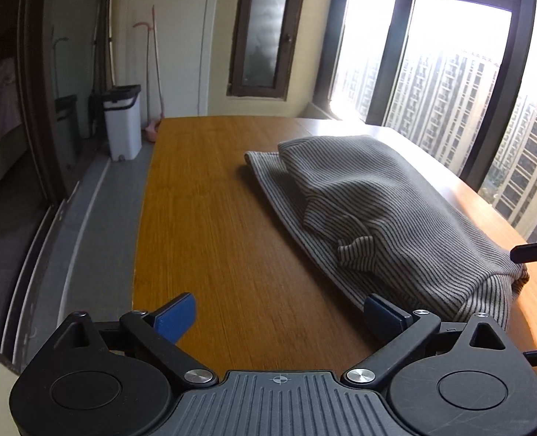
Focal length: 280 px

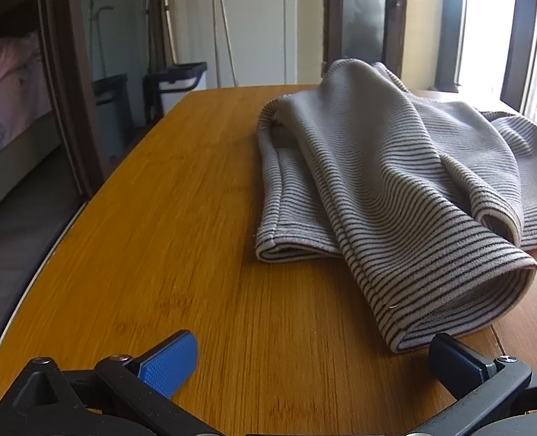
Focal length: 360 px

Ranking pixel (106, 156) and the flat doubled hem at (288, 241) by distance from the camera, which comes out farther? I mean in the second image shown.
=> pixel (106, 156)
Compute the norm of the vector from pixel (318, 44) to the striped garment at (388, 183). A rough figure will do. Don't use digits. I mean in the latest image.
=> one thousand nine hundred two millimetres
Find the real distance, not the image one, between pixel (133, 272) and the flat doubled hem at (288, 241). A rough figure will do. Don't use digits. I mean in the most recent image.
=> ninety-nine millimetres
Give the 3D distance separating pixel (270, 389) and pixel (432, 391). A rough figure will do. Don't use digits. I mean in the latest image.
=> seventy-three millimetres
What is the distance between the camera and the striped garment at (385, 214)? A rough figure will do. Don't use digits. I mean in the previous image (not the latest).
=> two hundred sixteen millimetres
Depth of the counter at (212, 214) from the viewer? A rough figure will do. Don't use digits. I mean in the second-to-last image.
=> two hundred seventy-one millimetres
